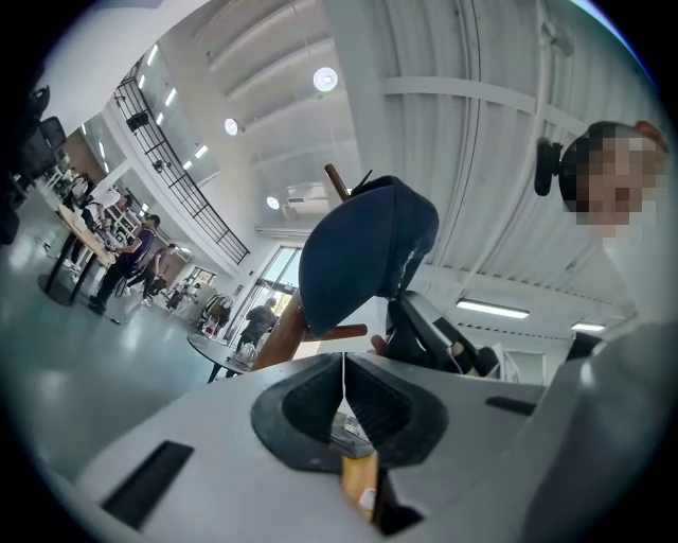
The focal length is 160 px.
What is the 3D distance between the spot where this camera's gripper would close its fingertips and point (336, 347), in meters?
3.92

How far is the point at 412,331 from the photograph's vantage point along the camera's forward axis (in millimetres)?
161

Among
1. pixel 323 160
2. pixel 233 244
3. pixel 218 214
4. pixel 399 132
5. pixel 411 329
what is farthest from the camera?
pixel 233 244

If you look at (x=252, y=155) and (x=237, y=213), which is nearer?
(x=252, y=155)

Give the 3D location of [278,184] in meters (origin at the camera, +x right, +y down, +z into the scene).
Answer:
(-2.192, -3.073, 4.932)

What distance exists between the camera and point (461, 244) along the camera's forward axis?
162.9cm

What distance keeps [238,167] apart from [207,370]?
6.05 m

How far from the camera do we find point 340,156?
365.0cm

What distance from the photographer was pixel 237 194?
5.01 meters

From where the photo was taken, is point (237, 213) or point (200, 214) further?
point (237, 213)

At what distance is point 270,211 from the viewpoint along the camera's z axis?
5.86 m

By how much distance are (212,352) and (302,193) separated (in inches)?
184.20

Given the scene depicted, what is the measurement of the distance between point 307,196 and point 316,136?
5.622 feet

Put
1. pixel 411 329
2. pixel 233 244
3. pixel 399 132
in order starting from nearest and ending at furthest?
pixel 411 329 < pixel 399 132 < pixel 233 244

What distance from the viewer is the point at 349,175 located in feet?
13.16

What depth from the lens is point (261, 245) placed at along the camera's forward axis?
6.24m

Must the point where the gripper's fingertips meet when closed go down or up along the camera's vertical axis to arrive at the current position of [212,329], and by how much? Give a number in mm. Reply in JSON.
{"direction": "down", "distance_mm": 1661}

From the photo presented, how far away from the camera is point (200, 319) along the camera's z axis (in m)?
4.34

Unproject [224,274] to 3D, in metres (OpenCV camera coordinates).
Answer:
(-4.832, 0.062, 5.751)

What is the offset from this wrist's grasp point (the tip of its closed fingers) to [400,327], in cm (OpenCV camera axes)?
(5.8, 0.8, 5.8)

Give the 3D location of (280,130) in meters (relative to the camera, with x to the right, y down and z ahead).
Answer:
(-1.683, -3.903, 3.401)

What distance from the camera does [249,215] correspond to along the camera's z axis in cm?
583.1

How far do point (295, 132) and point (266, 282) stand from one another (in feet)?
15.76

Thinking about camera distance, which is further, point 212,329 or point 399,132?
point 212,329

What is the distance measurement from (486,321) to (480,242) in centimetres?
246.6

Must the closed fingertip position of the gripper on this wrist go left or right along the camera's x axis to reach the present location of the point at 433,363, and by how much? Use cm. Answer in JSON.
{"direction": "right", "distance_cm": 8.6}

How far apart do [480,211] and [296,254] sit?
573.9 cm
